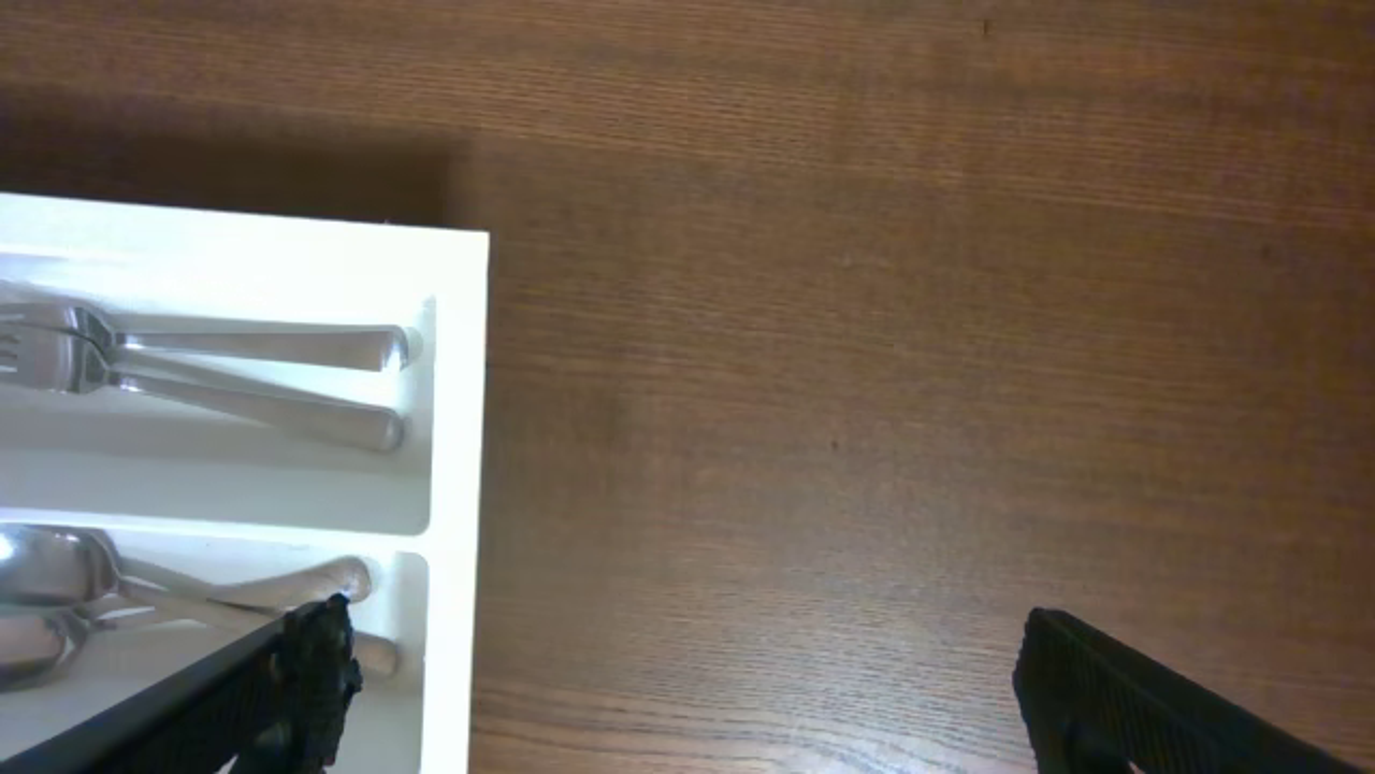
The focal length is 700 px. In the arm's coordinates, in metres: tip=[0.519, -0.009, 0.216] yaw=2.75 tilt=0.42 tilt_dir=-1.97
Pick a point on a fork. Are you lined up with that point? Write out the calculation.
Fork: pixel (50, 362)
Spot straight below the gripper: (683, 459)
Error right in the image: about -0.275 m
Error up in the image: about 0.043 m
Image right, in the arm's axes = (cos(yaw), sin(yaw)) = (cos(2.75), sin(2.75)) = (-0.924, 0.382)
Image up, in the arm's axes = (-sin(yaw), cos(yaw)) = (-0.382, -0.924)
Move = error right * image right + error up * image up = -0.275 * (-0.924, 0.382) + 0.043 * (-0.382, -0.924) = (0.238, -0.145) m
New position = tip + move = (0.519, -0.009) + (0.238, -0.145) = (0.757, -0.154) m
Distance to move = sqrt(0.238^2 + (-0.145)^2) = 0.279 m
Lined up (within 0.02 m)? 0.279 >= 0.02, so no
